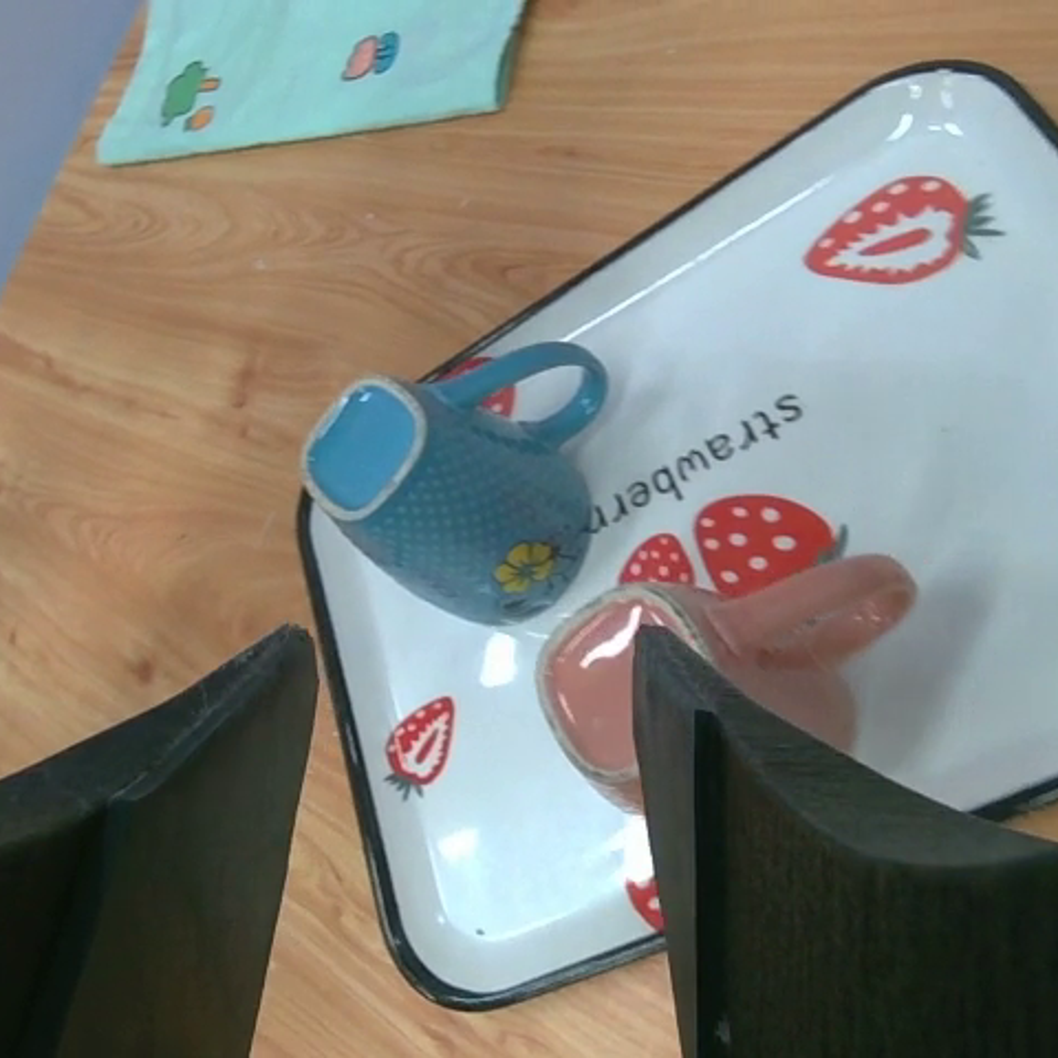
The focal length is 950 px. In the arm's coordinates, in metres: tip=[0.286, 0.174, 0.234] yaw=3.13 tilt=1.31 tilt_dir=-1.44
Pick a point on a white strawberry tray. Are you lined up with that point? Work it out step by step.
White strawberry tray: pixel (1017, 422)
Where the gripper would land if lowered vertically: (800, 801)
Offset right in the picture ≈ 0.091 m
Offset up in the picture ≈ 0.119 m
Picture right, in the arm's axes = (cos(yaw), sin(yaw)) = (cos(3.13), sin(3.13)) = (-1.000, 0.012)
Picture up, in the arm's axes = (-sin(yaw), cos(yaw)) = (-0.012, -1.000)
Move = offset right × picture right + offset up × picture up = 0.091 × (-1.000, 0.012) + 0.119 × (-0.012, -1.000) = (-0.092, -0.118) m
Target = tip + move = (0.286, 0.174) + (-0.092, -0.118) = (0.194, 0.056) m
Distance to move = √((-0.092)² + (-0.118)²) = 0.150 m
Lined up (within 0.02 m)? 0.150 ≥ 0.02, so no
